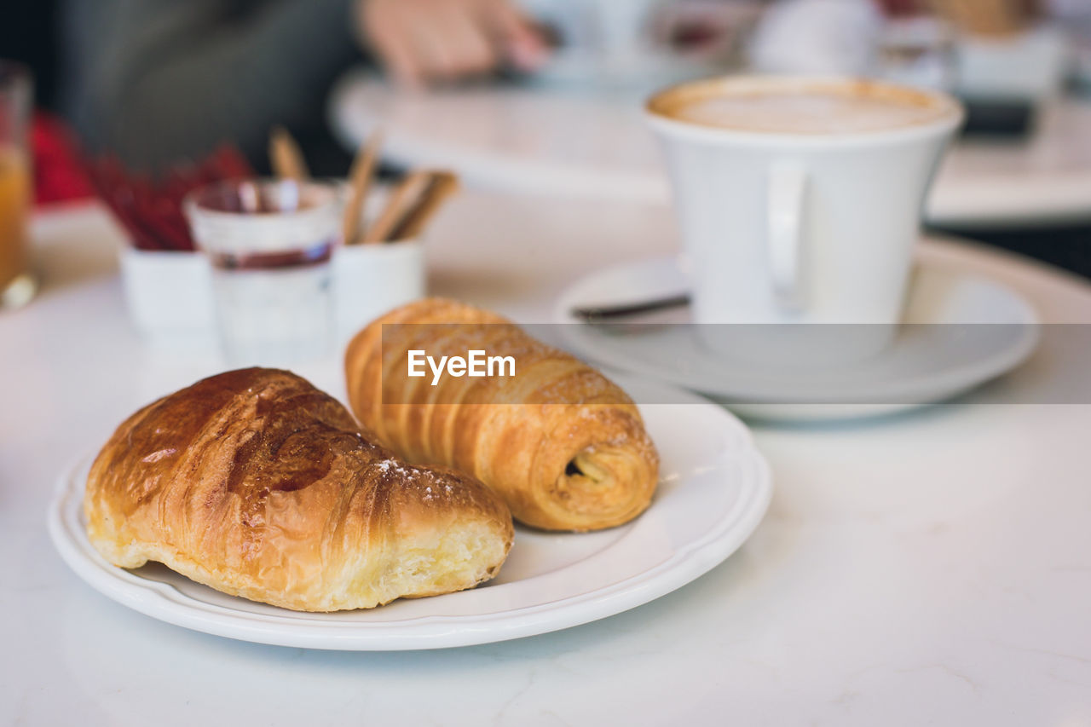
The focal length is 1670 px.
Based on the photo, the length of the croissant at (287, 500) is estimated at 4.3 inches.
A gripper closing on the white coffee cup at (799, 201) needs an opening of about 3.8 inches.
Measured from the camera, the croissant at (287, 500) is 16.8 inches away.
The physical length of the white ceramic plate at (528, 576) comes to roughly 6.9 inches.
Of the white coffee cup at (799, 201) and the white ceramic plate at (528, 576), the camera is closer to the white ceramic plate.
